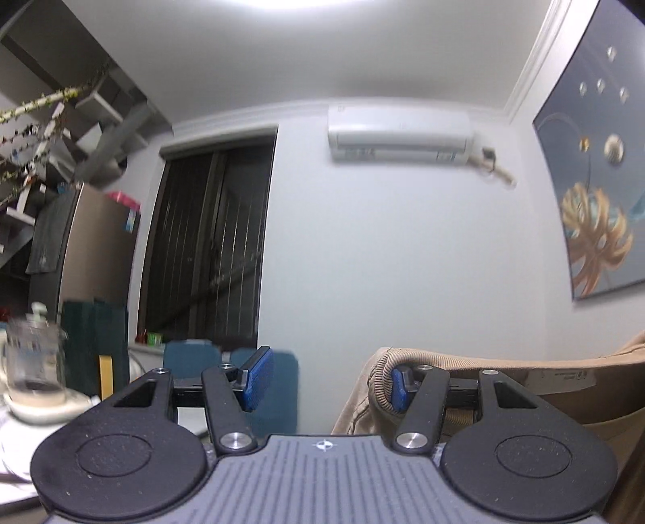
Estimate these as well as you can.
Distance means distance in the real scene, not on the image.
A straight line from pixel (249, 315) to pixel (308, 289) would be 0.4m long.
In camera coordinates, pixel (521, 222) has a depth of 1.4m.
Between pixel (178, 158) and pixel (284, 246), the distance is 1.2m.
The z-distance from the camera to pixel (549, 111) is 1.0m.
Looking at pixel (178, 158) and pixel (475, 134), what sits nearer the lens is pixel (475, 134).
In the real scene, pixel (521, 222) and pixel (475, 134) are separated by 0.6m, point to point.
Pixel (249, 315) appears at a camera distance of 1.6m.
